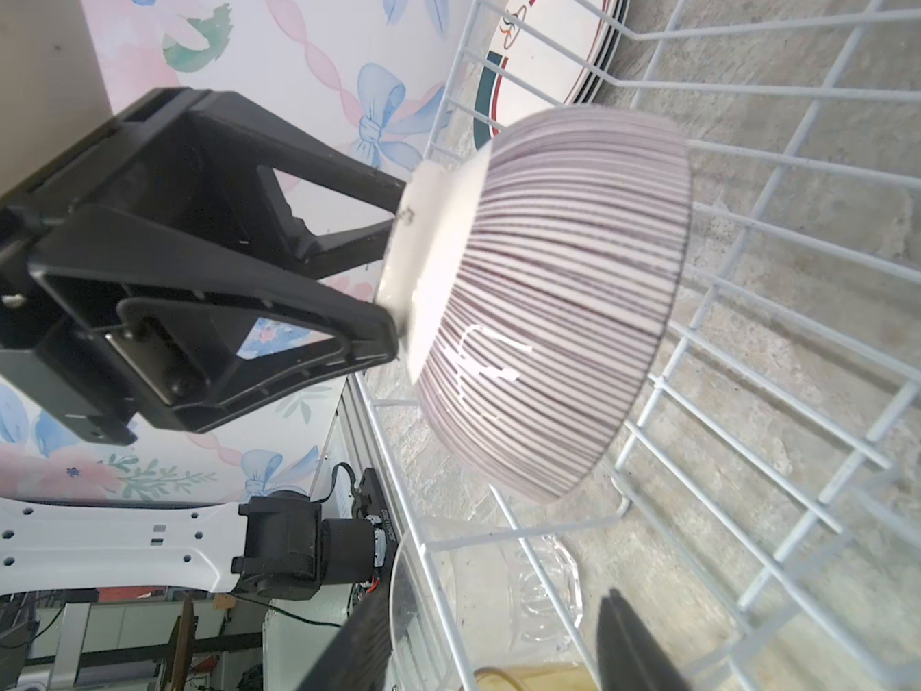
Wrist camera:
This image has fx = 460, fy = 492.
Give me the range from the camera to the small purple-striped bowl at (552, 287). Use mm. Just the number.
93

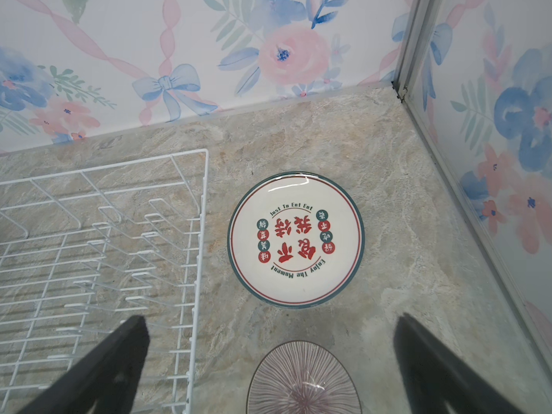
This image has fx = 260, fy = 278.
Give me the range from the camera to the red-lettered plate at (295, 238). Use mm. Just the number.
396

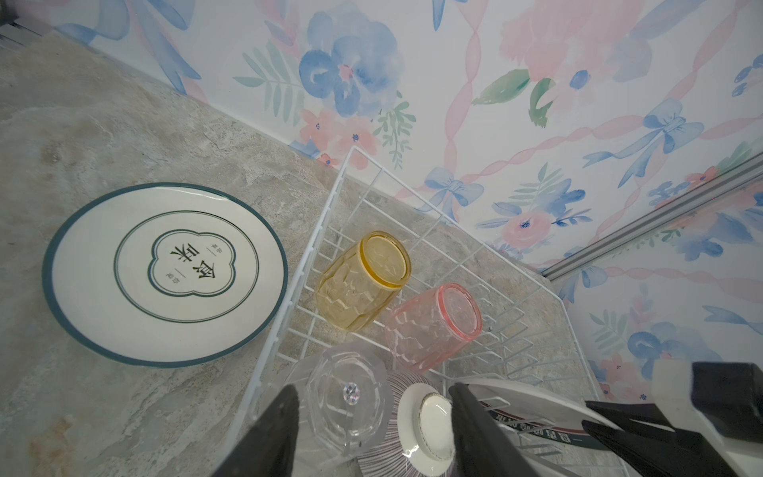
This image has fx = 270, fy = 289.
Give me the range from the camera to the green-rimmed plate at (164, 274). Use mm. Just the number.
246

